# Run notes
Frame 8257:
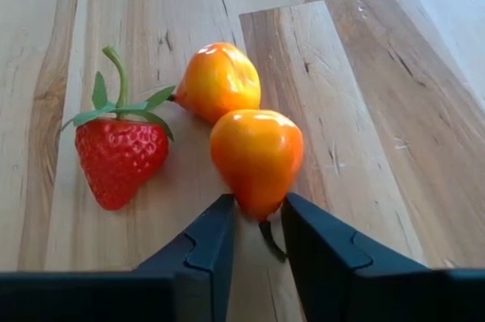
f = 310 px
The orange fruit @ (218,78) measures 31 millimetres across.
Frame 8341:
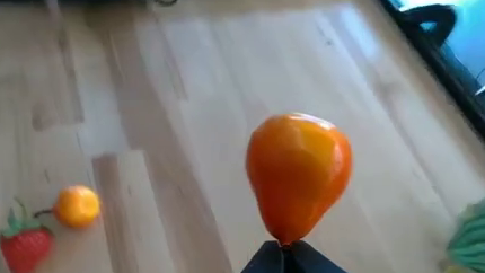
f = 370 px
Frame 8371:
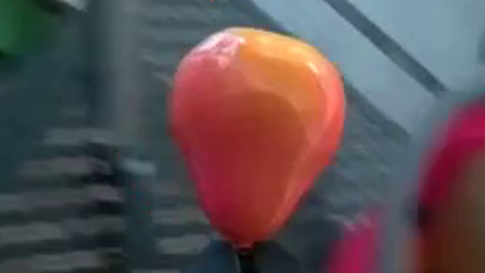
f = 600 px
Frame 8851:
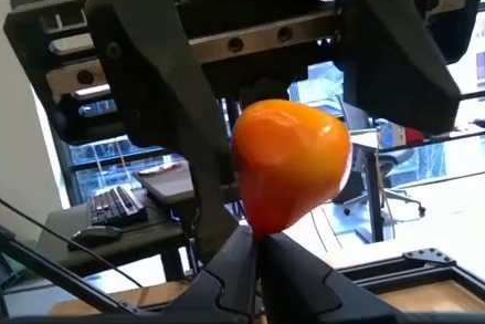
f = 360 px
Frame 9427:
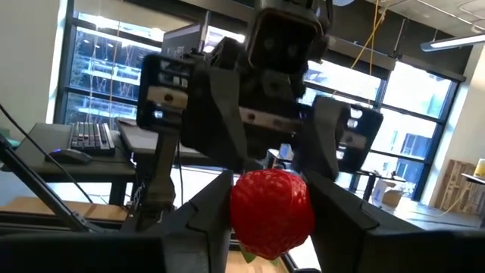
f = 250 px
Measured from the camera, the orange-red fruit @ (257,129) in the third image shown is 96 millimetres away.
